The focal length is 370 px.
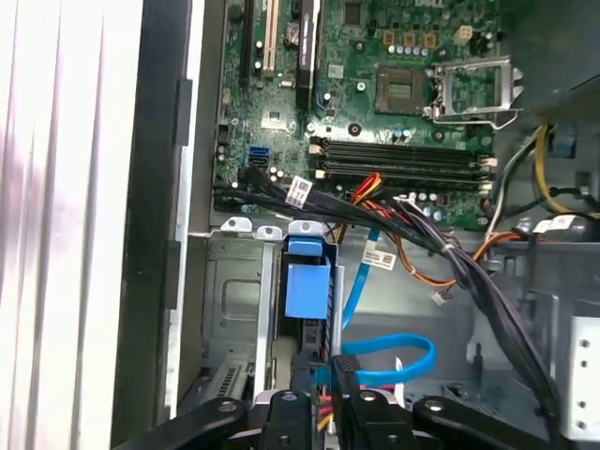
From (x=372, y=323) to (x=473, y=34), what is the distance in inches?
10.92

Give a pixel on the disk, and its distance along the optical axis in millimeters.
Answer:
[306,292], 184 millimeters

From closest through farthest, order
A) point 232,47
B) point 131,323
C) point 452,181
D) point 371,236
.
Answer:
point 131,323
point 371,236
point 452,181
point 232,47

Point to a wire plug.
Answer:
[323,376]

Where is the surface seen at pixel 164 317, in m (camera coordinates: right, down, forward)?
(-0.061, 0.040, 0.169)

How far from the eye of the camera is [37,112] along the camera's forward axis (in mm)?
340

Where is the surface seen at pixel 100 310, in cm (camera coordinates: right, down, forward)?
(-18.0, 7.5, 33.7)

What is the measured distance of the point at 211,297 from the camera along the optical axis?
336 mm

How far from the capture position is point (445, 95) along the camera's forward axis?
0.325m

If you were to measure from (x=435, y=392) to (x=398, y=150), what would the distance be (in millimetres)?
218

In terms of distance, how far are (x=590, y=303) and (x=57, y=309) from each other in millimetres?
411

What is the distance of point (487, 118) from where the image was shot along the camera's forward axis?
32.0 centimetres

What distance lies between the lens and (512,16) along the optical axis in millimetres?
325

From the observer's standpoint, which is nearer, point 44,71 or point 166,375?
point 166,375

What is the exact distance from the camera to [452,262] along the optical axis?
0.260 metres

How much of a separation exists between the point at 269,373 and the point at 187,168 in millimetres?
109

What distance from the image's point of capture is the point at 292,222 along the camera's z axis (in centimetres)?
18.4

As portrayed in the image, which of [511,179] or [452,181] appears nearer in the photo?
[452,181]

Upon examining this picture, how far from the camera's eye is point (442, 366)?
342 mm
